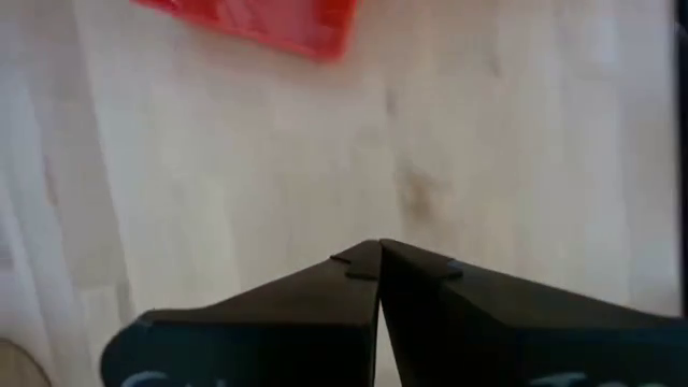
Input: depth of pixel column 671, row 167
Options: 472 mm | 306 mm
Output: 306 mm
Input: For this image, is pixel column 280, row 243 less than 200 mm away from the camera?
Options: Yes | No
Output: No
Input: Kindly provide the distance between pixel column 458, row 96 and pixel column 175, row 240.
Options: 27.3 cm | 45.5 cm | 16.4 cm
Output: 27.3 cm
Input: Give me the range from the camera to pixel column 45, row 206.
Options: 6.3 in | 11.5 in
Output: 11.5 in
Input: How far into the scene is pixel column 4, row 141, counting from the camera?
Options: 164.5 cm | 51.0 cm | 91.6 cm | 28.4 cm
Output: 28.4 cm
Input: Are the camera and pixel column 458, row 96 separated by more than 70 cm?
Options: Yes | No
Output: No
